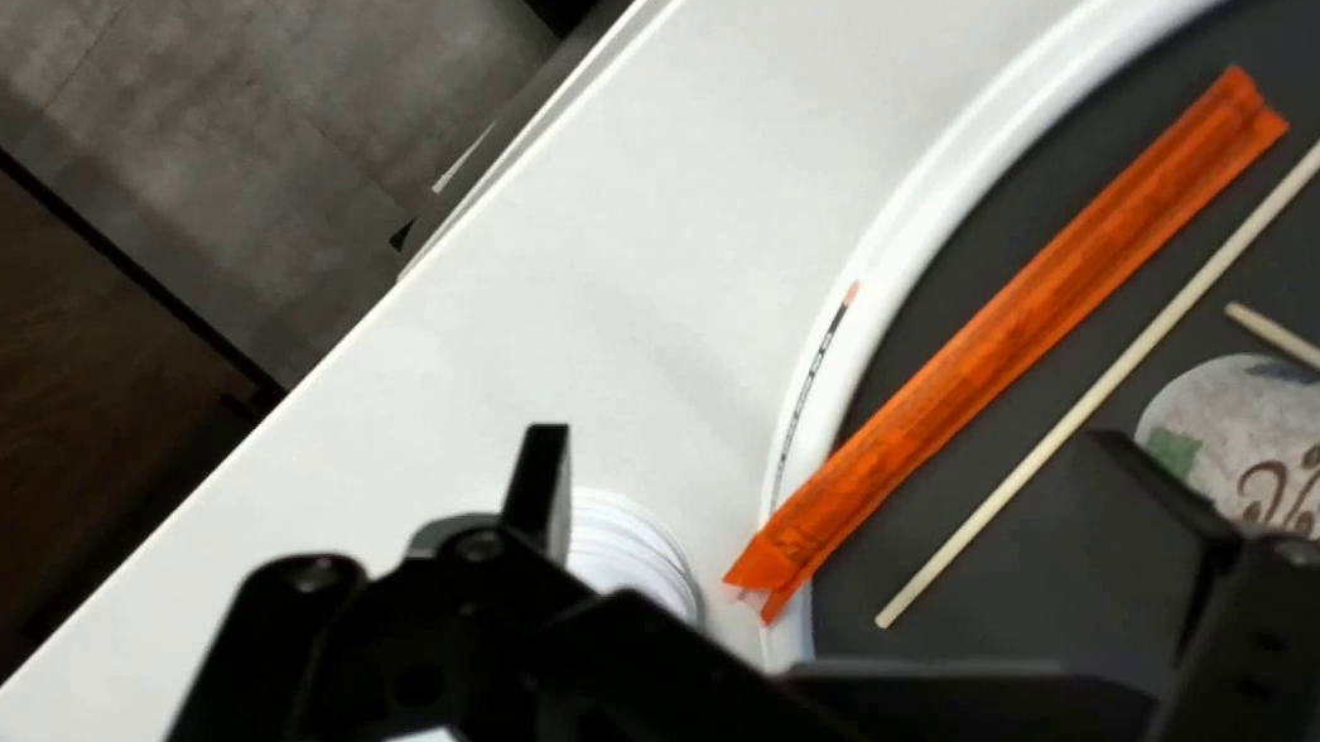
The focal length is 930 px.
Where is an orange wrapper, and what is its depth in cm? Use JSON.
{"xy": [1016, 336], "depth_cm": 27.5}
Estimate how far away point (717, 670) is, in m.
0.087
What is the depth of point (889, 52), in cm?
28.0
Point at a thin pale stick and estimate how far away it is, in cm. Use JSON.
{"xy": [1141, 350], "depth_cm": 28.2}
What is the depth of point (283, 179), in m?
1.180
